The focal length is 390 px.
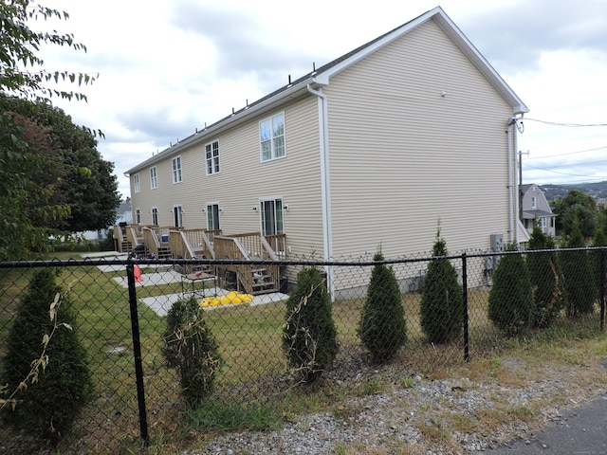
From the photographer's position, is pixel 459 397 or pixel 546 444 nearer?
pixel 546 444

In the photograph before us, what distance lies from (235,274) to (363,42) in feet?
28.9

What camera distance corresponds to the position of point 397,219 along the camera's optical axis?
10.8 meters

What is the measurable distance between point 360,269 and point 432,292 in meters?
5.33

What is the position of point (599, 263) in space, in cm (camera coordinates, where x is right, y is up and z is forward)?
(442, -54, 574)

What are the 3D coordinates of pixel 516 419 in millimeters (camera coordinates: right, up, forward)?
(1609, -1451, 2912)

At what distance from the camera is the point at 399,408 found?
119 inches

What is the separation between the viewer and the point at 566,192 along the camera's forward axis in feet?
154

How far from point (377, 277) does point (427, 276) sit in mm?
1025

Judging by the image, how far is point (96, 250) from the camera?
26688mm

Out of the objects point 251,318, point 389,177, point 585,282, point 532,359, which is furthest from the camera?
point 389,177

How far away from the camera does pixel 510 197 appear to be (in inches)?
521

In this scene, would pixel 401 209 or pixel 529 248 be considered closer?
pixel 529 248

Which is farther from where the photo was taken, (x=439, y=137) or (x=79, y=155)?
(x=79, y=155)

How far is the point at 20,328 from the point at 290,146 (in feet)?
28.9

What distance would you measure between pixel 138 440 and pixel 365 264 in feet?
6.99

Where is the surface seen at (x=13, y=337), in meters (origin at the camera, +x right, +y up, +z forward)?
(-1.78, -0.68, 2.36)

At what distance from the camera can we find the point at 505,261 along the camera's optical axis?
491 cm

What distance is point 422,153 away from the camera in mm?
11289

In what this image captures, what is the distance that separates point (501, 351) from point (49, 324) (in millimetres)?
4363

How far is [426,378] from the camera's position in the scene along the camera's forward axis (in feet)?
11.9

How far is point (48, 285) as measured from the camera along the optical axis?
97.0 inches

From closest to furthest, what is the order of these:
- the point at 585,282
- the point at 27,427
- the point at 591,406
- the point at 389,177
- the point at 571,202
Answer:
1. the point at 27,427
2. the point at 591,406
3. the point at 585,282
4. the point at 389,177
5. the point at 571,202
